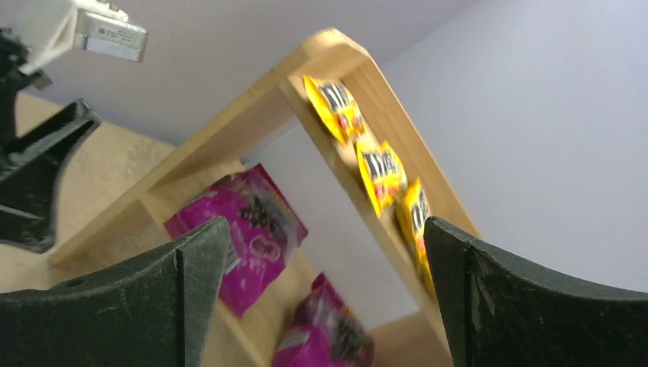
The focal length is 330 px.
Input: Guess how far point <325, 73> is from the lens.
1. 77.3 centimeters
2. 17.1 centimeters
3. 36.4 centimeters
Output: 3. 36.4 centimeters
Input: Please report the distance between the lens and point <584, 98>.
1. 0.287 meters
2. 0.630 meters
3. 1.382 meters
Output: 2. 0.630 meters
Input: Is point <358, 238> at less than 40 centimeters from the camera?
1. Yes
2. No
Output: 2. No
